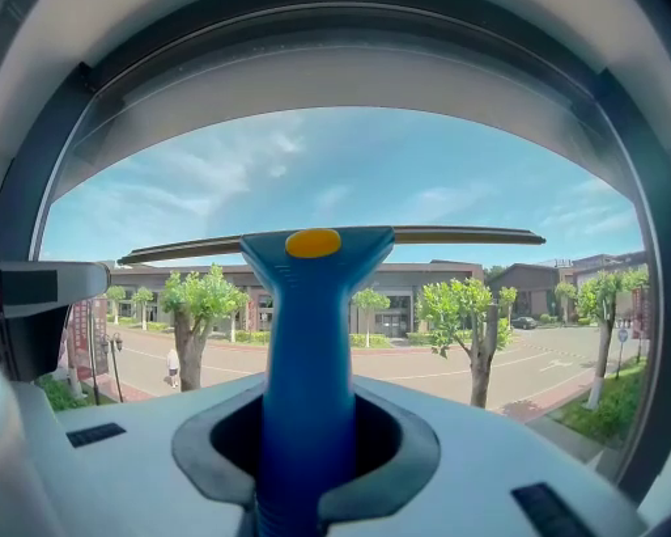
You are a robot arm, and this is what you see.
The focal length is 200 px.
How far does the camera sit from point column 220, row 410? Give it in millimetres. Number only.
55
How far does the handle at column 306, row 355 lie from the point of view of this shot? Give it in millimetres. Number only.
76
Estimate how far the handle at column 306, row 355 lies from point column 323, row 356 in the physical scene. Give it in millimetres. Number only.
7
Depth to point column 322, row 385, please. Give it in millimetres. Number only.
71
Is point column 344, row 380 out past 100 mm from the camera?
Nope.
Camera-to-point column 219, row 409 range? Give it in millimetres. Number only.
56
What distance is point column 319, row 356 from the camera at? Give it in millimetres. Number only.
76
